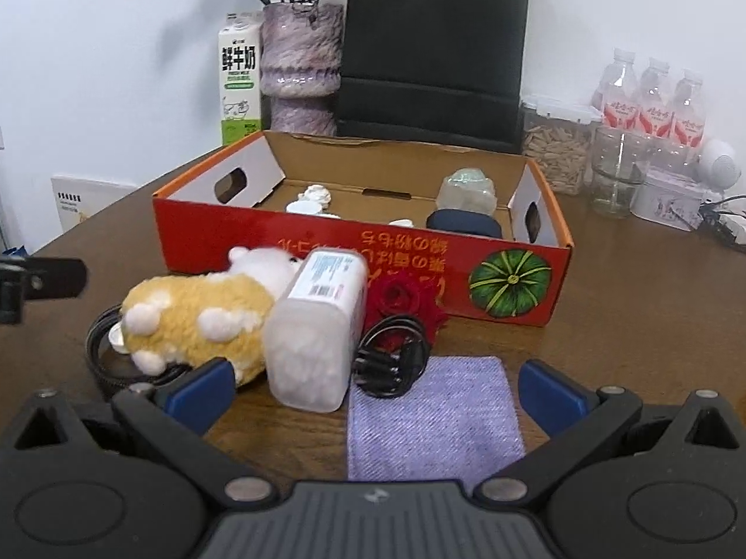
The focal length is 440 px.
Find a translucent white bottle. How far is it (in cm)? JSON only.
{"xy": [313, 326], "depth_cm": 21.9}
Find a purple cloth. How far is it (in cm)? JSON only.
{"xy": [453, 426], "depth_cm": 23.3}
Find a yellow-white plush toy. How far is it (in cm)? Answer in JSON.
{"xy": [193, 321], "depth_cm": 22.1}
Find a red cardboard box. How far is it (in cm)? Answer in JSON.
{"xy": [502, 289], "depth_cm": 30.4}
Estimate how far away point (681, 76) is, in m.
0.53
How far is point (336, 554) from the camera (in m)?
0.04
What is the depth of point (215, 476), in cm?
5.8
